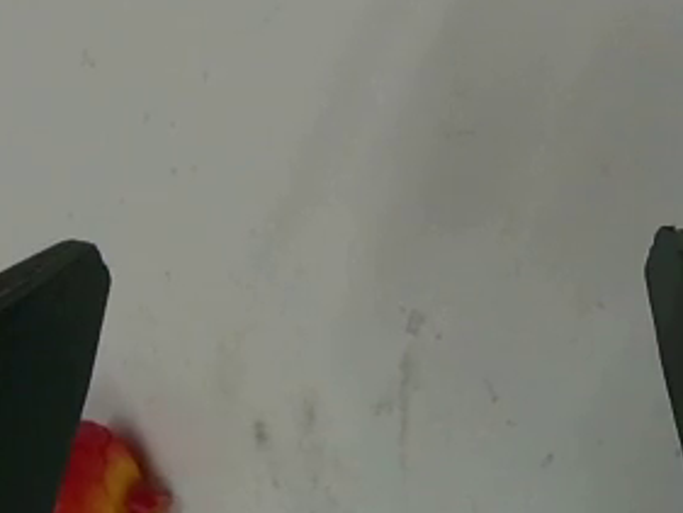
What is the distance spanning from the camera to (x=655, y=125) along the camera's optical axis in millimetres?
227

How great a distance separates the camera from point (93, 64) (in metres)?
0.429

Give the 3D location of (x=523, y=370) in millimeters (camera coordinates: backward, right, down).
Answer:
(-270, 51, 31)

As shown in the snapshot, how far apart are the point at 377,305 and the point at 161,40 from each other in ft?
0.503

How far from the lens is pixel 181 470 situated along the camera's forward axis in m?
0.413

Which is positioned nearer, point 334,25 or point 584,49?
point 584,49

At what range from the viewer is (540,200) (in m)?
0.256

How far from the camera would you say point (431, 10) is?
275mm

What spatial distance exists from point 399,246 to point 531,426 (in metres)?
0.067

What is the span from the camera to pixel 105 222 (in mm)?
437

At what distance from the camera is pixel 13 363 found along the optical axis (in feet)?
0.402

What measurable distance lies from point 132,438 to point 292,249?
15.0 cm

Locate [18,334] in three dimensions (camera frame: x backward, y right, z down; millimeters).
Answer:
(-124, -40, 9)

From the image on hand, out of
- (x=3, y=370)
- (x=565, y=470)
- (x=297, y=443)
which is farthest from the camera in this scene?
(x=297, y=443)

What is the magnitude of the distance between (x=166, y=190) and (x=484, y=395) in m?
0.174

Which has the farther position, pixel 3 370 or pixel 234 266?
pixel 234 266

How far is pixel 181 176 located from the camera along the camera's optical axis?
1.268 feet

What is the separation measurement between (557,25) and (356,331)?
0.410 ft

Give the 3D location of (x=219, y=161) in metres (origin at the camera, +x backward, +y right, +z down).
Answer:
(-0.365, -0.046, -0.036)

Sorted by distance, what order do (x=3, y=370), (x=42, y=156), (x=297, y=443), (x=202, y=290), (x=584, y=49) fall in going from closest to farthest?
(x=3, y=370) < (x=584, y=49) < (x=297, y=443) < (x=202, y=290) < (x=42, y=156)

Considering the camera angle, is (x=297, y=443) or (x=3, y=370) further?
(x=297, y=443)

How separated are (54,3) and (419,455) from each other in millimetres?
282

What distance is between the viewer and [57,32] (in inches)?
17.79
